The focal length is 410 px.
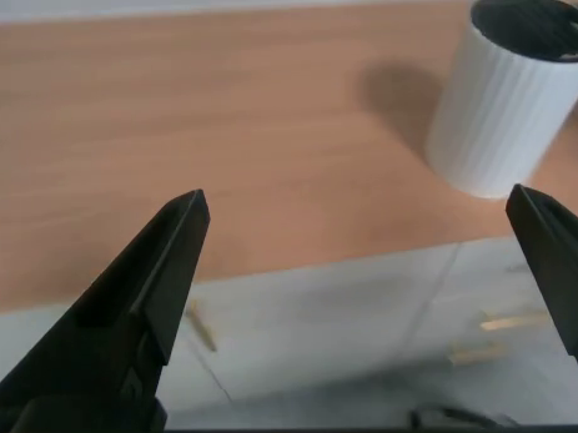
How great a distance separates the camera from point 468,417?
1.021 meters

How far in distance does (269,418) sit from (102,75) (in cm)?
91.0

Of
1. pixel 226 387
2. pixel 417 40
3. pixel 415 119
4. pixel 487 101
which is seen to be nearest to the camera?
pixel 487 101

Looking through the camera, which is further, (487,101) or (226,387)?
(226,387)

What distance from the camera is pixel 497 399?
1.064 metres

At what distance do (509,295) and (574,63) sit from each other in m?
0.499

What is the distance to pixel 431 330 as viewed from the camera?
842mm

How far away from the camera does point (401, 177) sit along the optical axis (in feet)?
1.678

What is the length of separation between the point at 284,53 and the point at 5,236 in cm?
47.1

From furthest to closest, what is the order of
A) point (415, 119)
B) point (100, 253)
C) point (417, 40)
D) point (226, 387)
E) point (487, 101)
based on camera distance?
1. point (226, 387)
2. point (417, 40)
3. point (415, 119)
4. point (100, 253)
5. point (487, 101)

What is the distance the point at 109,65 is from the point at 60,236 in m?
0.327

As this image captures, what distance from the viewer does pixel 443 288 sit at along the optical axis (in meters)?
0.623

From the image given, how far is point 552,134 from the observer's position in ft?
1.344

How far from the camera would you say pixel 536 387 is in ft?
3.516

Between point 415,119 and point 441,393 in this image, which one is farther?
point 441,393

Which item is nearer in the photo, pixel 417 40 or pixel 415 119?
pixel 415 119

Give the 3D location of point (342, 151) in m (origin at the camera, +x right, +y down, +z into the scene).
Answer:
(0.072, -0.088, 0.542)

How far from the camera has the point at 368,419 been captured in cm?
105.8

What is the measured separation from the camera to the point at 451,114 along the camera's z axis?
0.445 m

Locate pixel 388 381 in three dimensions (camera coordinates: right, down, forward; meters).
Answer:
(0.281, 0.464, 1.120)

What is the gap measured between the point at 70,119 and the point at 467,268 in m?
0.603

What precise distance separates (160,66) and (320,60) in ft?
0.839

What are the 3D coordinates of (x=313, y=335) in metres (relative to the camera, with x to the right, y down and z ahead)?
(0.044, 0.207, 0.712)
